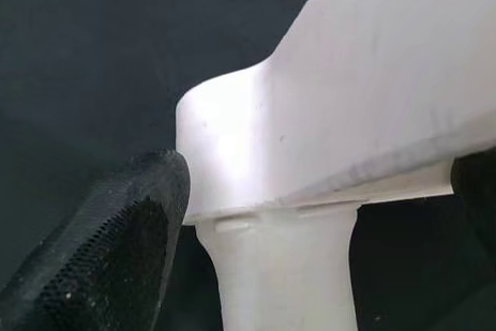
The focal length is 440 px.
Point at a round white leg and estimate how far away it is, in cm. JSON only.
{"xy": [281, 260], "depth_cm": 10.7}
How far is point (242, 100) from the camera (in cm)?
11.9
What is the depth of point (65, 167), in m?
0.135
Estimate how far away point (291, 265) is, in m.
0.107
